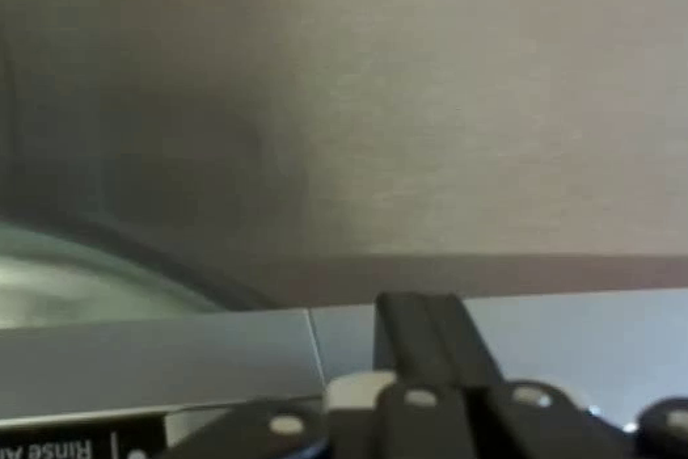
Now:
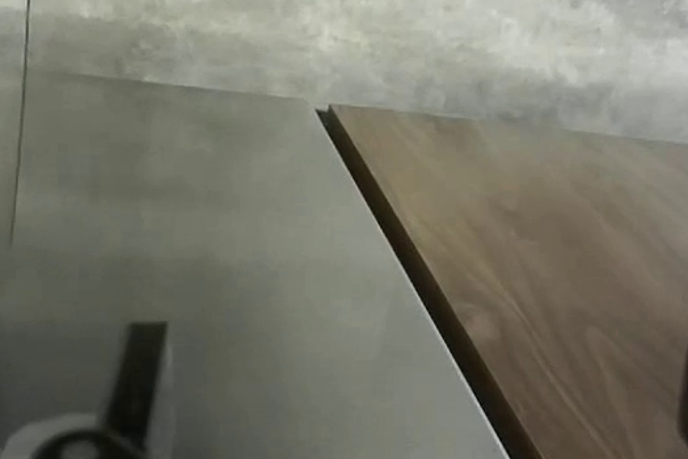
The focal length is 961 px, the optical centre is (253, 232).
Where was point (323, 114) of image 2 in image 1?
out of view
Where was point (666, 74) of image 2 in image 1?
out of view
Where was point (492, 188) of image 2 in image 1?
out of view
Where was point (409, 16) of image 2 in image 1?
out of view
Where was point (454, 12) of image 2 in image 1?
out of view
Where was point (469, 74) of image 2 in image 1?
out of view
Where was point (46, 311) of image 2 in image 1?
out of view
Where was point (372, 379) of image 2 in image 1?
out of view
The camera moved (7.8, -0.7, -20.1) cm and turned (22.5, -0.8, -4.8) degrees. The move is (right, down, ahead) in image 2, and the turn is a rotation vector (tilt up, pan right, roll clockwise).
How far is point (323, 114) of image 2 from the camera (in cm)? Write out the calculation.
Same point in image 1: out of view, so can't triangulate
Depth by eye: about 95.6 cm
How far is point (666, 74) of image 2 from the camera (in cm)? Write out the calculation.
Same point in image 1: out of view, so can't triangulate
Depth by eye: about 109.3 cm
